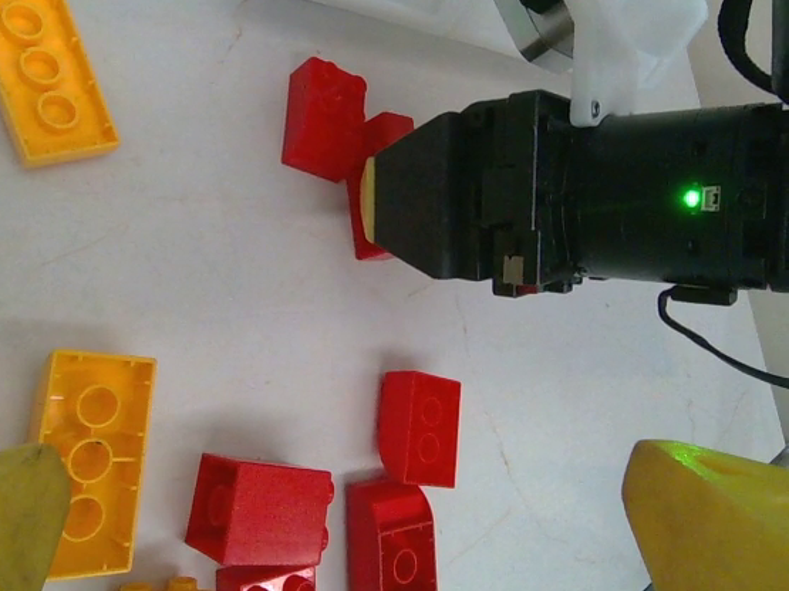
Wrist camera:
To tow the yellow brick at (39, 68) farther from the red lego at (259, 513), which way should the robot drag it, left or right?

Left

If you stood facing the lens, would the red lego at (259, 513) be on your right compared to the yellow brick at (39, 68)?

No

